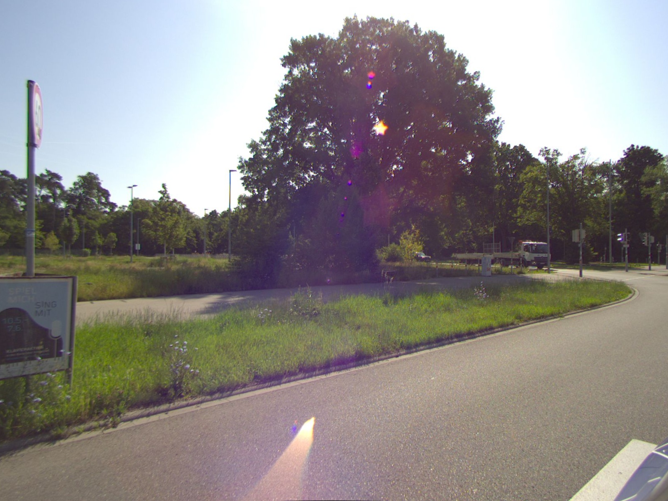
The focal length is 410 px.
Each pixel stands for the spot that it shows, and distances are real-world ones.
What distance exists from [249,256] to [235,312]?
8.41 m

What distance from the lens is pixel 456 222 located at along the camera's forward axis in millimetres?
36880

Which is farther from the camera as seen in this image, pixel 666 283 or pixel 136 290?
pixel 666 283

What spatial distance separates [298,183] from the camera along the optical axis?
3094 centimetres

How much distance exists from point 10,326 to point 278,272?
29.0ft

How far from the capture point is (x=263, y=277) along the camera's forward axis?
598 inches

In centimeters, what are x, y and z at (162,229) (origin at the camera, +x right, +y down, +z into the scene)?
(-1326, -154, 3198)

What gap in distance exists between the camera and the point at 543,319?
9495mm

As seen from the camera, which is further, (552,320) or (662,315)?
(662,315)

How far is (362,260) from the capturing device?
1881cm

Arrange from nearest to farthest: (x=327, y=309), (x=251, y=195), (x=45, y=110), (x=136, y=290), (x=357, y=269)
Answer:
(x=45, y=110)
(x=327, y=309)
(x=136, y=290)
(x=357, y=269)
(x=251, y=195)

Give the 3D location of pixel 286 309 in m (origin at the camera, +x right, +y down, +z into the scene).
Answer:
(-0.94, 1.14, 8.27)

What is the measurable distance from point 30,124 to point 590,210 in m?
59.6

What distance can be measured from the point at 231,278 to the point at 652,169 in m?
79.0

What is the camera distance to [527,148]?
72822 mm

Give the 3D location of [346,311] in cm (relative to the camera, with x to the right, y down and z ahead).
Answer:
(26, 122, 871)

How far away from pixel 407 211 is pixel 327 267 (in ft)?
60.2

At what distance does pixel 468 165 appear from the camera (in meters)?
34.6

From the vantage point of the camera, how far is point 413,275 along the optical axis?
20.5m

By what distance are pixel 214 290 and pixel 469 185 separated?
23.1m

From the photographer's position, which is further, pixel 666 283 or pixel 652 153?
pixel 652 153

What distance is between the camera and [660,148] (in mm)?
78074

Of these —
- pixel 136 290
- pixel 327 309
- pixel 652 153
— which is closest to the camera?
pixel 327 309
